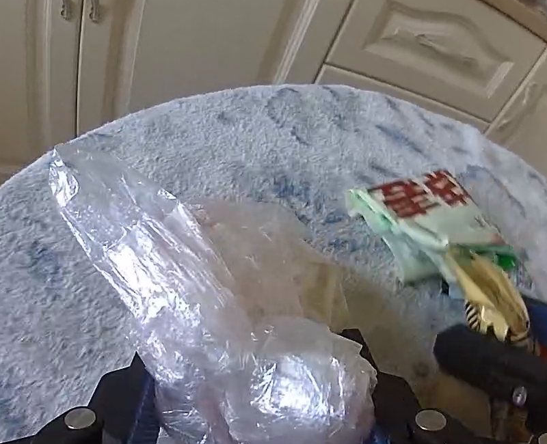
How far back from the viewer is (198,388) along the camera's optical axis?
0.09m

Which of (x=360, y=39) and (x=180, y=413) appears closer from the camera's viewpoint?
(x=180, y=413)

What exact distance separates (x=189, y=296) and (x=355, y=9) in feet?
1.82

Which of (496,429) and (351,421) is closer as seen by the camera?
(351,421)

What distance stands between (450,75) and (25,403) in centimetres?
69.9

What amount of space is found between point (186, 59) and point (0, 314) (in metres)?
0.53

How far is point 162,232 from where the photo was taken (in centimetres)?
10.4

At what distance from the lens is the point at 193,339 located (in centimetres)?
9.2

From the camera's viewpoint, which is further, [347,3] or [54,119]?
[54,119]

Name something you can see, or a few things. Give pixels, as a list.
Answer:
- crumpled clear plastic bag [223,319]

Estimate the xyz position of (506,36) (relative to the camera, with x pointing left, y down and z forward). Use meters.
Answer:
(-0.371, -0.294, 0.564)

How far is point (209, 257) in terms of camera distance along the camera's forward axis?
0.10m

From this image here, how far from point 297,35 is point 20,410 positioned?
1.871 ft

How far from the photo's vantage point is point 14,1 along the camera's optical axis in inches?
18.23

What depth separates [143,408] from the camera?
3.19 inches

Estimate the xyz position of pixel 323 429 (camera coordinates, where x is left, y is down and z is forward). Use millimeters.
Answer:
(-11, 42, 80)

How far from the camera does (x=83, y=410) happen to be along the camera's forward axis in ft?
0.25

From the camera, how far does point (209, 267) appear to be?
10.0 centimetres
